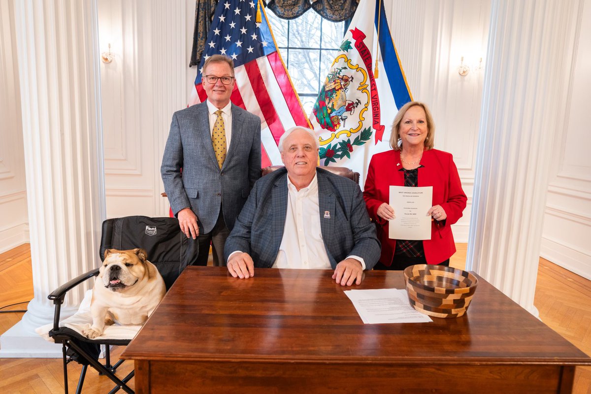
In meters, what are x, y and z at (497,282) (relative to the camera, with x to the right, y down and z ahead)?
(1.39, 0.59, 2.68)

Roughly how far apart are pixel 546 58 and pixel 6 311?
4.24m

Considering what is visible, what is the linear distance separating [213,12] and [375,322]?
15.4 ft

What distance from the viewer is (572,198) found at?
179 inches

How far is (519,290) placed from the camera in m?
2.69

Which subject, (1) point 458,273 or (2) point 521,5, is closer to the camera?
(1) point 458,273

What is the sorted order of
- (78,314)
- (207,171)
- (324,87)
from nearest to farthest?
(78,314)
(207,171)
(324,87)

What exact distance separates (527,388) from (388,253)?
1100 millimetres

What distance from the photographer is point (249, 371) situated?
1.09 m

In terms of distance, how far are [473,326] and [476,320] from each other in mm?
55

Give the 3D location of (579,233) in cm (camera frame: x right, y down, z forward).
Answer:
(322, 42, 439)

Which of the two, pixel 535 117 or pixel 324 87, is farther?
pixel 324 87

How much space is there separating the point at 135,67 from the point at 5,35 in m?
1.44

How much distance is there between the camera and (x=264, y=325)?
1.23m

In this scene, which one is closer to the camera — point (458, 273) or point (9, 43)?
point (458, 273)

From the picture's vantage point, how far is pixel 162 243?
2.19 meters

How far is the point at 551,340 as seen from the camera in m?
1.19

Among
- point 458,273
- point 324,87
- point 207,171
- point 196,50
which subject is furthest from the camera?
point 196,50

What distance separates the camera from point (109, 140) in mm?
5215

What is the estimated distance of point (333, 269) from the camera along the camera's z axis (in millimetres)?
1894

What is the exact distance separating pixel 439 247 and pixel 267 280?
3.40ft

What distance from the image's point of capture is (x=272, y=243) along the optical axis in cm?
198

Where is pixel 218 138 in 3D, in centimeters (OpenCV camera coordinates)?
(-47, -36, 238)
